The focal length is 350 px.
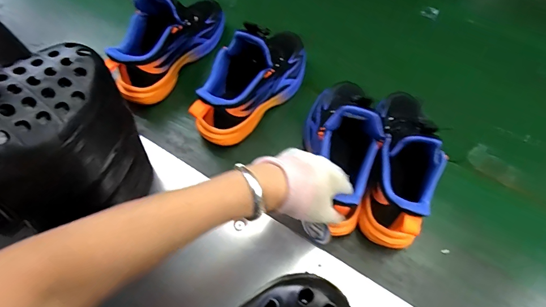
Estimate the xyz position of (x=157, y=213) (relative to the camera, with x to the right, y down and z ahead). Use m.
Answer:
(-0.094, 0.049, 0.284)

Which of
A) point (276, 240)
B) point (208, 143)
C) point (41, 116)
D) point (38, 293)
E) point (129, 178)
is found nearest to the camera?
point (38, 293)

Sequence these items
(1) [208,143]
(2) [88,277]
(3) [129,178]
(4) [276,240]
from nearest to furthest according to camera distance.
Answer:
(2) [88,277], (3) [129,178], (4) [276,240], (1) [208,143]

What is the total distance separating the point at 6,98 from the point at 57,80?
43 mm

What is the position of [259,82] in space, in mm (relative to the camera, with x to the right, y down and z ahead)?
(-19, -101, 498)

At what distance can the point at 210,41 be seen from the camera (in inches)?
25.27

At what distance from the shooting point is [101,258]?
0.258m

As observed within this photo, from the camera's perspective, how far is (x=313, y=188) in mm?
357

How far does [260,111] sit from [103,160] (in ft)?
0.840

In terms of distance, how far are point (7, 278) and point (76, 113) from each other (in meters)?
0.156

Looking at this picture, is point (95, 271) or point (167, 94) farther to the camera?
point (167, 94)

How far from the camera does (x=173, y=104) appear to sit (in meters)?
0.611

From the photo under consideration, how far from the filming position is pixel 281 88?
0.569 meters

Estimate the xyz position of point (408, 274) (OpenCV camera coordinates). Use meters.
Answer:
(0.181, 0.161, 0.466)

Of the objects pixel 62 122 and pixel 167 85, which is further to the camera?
pixel 167 85

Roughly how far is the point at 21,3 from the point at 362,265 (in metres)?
0.909

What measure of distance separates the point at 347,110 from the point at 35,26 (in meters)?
0.739

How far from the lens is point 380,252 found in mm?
482

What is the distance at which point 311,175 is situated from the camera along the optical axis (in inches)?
14.10

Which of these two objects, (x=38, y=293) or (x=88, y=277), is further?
(x=88, y=277)

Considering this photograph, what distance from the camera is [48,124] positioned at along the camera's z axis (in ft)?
1.005

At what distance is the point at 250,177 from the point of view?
33.1 cm

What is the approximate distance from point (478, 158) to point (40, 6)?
0.993 m
